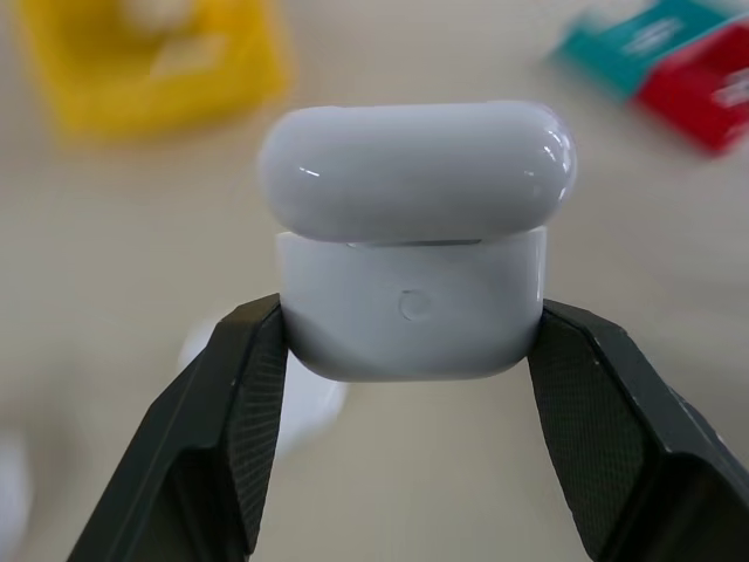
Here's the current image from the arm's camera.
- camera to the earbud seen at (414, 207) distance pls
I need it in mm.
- 73 millimetres
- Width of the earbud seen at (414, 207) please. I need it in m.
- 0.049 metres
